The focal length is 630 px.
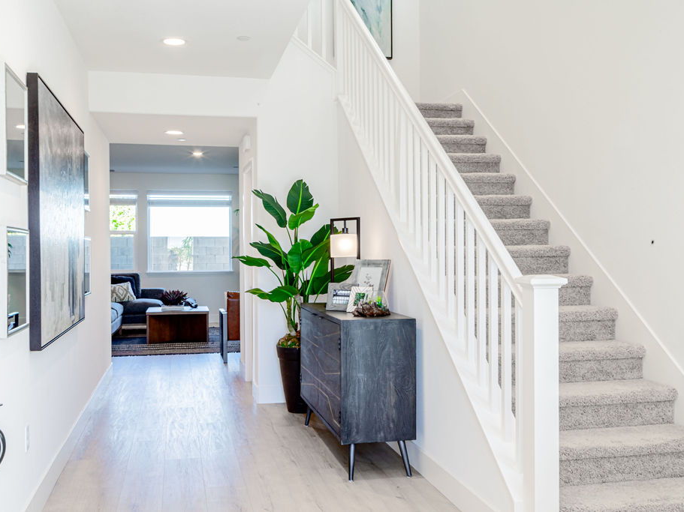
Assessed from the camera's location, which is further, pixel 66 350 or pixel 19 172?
pixel 66 350

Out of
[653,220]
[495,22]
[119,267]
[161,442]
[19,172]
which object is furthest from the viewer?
[119,267]

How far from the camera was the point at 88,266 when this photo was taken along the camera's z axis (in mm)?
4515

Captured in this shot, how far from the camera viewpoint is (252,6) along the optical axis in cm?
363

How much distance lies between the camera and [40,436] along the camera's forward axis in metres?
3.08

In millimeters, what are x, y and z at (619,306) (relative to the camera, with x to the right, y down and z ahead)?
(1555, 286, 3596)

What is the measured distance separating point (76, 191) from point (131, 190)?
7813mm

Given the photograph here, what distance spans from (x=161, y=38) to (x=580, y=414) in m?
3.37

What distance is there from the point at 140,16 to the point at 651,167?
9.77ft

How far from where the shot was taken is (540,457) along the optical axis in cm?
240

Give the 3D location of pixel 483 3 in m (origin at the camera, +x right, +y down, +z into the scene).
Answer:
(1.18, -2.11, 5.33)

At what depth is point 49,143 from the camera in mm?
3068

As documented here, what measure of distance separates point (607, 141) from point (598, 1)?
0.84 m

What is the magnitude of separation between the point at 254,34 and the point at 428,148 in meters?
1.53

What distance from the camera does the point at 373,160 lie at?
4.42 meters

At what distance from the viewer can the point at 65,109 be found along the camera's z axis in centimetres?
366

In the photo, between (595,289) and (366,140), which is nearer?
(595,289)

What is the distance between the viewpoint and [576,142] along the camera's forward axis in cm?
394

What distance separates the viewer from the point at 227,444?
13.5 feet

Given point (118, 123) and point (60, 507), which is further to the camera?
point (118, 123)

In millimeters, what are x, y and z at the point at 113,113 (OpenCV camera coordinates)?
(-1816, -1135, 5000)

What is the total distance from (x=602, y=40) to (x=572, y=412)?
215cm

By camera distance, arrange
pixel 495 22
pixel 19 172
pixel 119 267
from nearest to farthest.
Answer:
1. pixel 19 172
2. pixel 495 22
3. pixel 119 267
